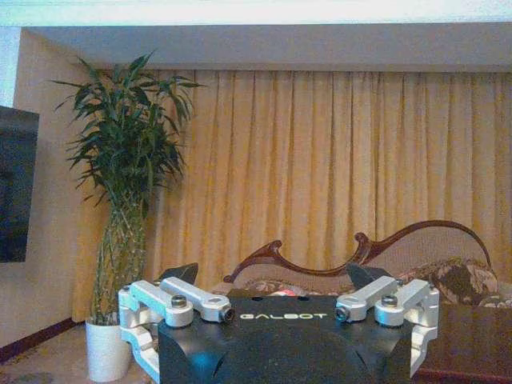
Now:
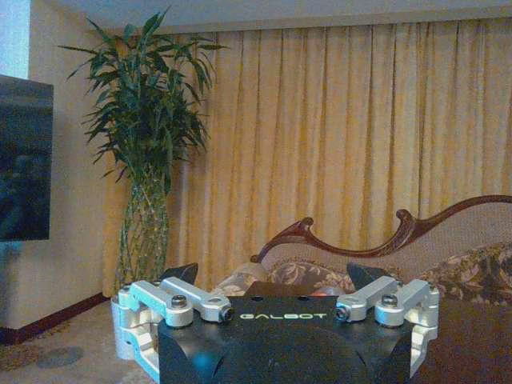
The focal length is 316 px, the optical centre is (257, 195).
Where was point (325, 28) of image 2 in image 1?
[291, 72]
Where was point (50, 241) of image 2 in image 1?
[25, 263]
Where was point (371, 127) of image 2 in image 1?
[333, 160]
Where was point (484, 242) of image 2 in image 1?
[427, 260]
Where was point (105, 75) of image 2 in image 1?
[91, 107]
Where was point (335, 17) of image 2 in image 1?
[301, 64]
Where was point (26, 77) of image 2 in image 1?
[12, 105]
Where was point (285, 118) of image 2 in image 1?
[256, 149]
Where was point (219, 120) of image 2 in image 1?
[195, 150]
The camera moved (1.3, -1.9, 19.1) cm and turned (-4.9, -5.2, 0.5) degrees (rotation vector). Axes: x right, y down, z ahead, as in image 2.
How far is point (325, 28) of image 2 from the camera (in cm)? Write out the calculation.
Match in image 1: (291, 72)
Lens distortion: small
Corrected for the turn = (291, 72) rotated by (4.9, 5.2, -0.5) degrees = (321, 37)
Parallax in y = 37 − 28 = 9 px, too small to triangulate
Depth by eye ≈ 244.0 cm
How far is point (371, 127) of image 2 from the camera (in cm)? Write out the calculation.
Match in image 1: (333, 160)
Lens distortion: small
Corrected for the turn = (333, 160) rotated by (4.9, 5.2, -0.5) degrees = (365, 130)
Parallax in x = 365 − 371 = -6 px, too small to triangulate
Depth by eye ≈ 236.0 cm
